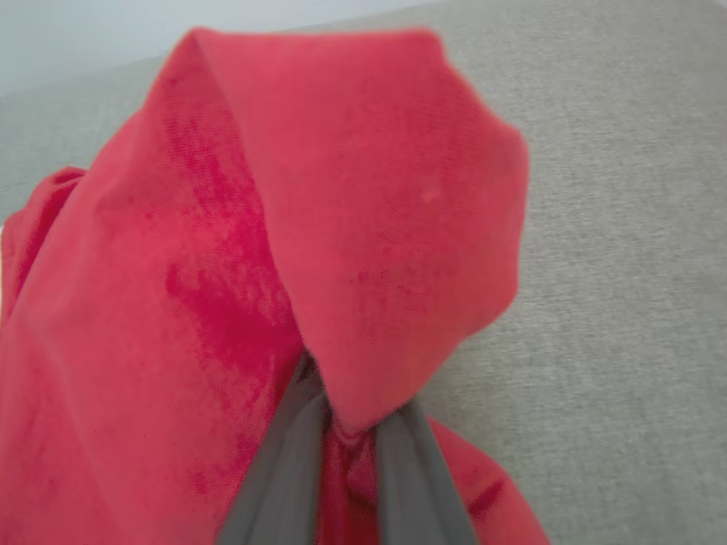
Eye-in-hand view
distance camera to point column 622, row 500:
4.4 in
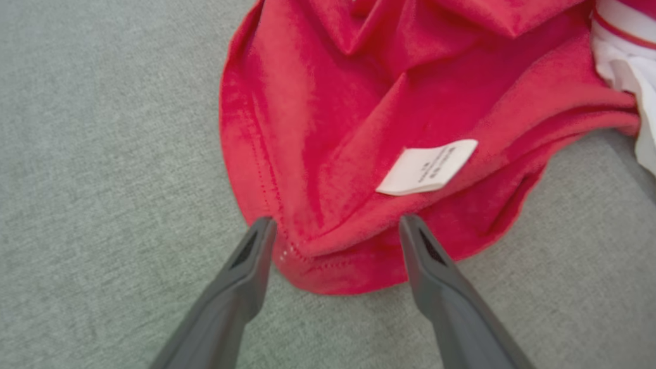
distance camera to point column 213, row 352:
2.4 in
